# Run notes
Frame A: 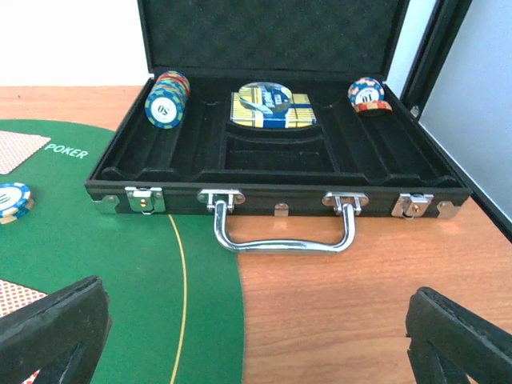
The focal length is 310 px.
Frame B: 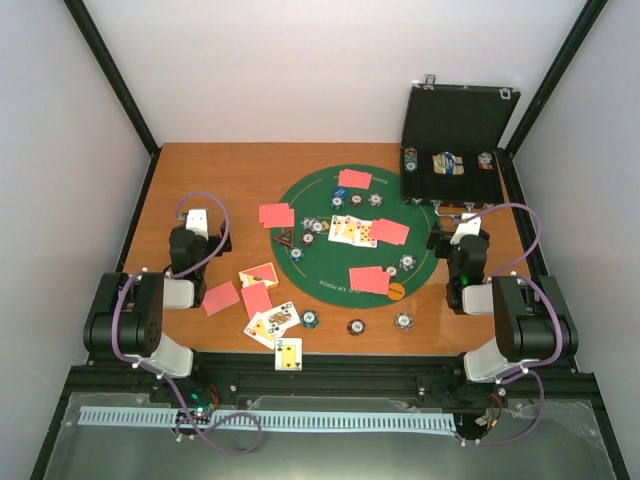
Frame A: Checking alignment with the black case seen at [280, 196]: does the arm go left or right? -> For the black case seen at [280, 196], it's right.
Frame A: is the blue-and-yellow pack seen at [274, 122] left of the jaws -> nope
